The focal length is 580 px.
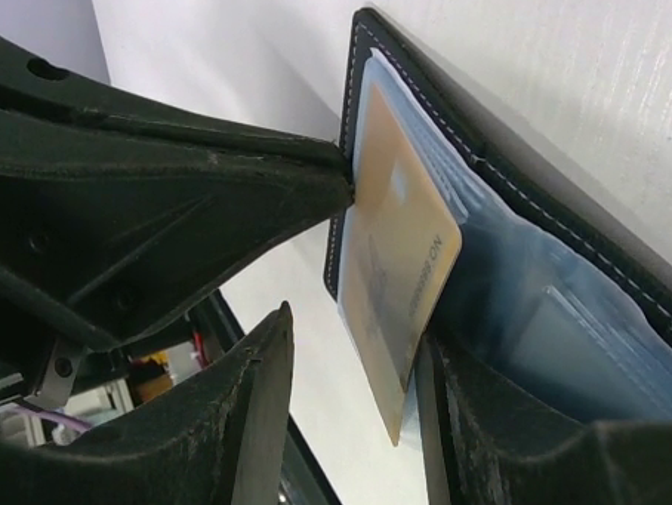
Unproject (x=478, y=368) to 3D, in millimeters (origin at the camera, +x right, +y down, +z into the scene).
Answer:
(25, 20, 100)

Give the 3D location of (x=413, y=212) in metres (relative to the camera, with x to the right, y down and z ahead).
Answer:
(0.017, -0.009, 0.127)

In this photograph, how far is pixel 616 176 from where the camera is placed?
0.088 meters

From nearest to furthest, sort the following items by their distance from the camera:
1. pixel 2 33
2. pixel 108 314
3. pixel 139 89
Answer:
1. pixel 108 314
2. pixel 139 89
3. pixel 2 33

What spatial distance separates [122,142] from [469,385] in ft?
0.318

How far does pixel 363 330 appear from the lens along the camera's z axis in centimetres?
16.9

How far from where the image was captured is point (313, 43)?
0.555 feet

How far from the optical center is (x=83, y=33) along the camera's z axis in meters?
0.610

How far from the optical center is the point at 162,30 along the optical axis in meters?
0.337

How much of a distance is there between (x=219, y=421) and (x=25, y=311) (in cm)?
10.5

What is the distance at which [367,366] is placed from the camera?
6.83 inches

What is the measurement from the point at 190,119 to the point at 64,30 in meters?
0.543

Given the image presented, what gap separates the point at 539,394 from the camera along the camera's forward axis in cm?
10.6

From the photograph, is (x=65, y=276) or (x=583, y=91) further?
(x=65, y=276)

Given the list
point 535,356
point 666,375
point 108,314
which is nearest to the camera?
point 666,375

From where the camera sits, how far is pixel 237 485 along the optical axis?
0.090 meters

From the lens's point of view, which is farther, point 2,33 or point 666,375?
point 2,33

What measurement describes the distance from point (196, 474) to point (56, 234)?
9.9 cm

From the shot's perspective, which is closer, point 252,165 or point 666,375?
point 666,375

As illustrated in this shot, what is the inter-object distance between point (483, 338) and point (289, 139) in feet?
0.239

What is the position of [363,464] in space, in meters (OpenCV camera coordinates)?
(0.012, 0.088, 0.242)

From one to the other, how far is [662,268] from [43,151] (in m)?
0.124

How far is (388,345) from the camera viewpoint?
15.4cm
